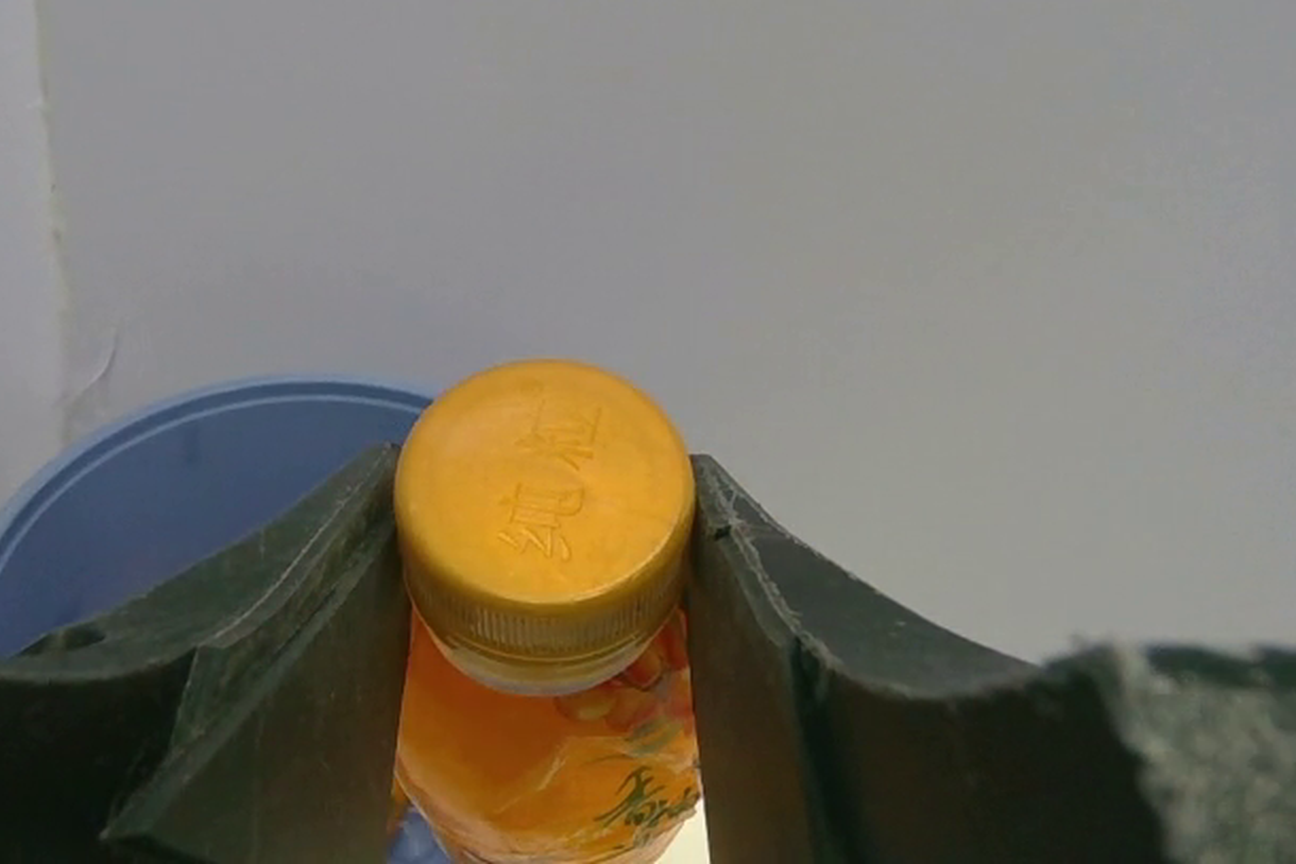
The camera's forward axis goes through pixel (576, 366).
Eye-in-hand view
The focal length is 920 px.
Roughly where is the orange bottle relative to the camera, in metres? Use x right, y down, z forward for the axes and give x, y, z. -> (-0.005, 0.061, 0.139)
